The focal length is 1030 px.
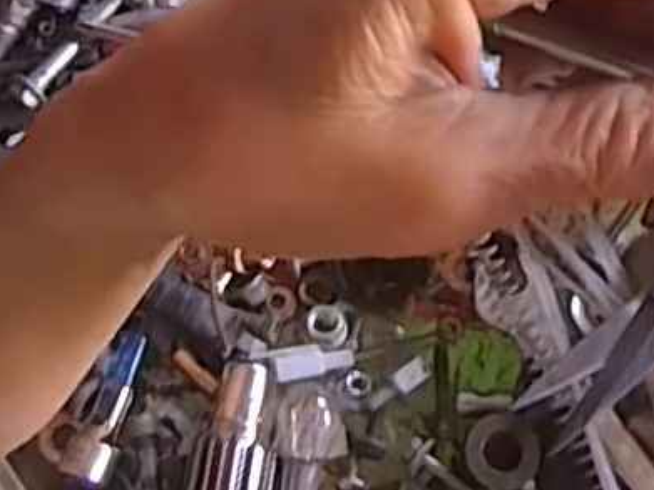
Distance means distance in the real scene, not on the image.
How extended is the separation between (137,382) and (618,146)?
26.6 cm

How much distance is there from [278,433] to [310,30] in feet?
0.808

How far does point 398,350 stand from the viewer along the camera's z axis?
397mm

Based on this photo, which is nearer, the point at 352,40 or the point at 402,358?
the point at 352,40

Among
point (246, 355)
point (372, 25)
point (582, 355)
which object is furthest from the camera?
point (246, 355)

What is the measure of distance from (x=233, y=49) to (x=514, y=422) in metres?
0.243

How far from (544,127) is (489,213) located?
0.057 ft

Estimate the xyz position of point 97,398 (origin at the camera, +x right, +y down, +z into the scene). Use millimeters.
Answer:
(-86, 58, 388)

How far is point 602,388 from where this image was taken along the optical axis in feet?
1.087

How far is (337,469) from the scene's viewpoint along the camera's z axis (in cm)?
38.6

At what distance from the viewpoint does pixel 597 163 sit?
17.1 centimetres

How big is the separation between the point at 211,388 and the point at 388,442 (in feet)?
0.229

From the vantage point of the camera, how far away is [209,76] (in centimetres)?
17.2

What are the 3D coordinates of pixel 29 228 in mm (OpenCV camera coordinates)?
(-62, -4, 216)

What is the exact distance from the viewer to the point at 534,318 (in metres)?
0.378

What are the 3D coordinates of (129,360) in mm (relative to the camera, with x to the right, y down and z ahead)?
(-75, 44, 394)

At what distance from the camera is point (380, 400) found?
1.269 feet

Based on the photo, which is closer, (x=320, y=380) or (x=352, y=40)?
(x=352, y=40)

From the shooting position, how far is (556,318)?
0.379 meters

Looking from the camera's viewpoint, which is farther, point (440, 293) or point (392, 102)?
point (440, 293)

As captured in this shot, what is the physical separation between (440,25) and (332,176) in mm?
30

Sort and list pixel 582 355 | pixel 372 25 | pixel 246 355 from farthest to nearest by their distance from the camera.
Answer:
pixel 246 355 > pixel 582 355 > pixel 372 25

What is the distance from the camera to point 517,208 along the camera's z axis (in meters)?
0.172
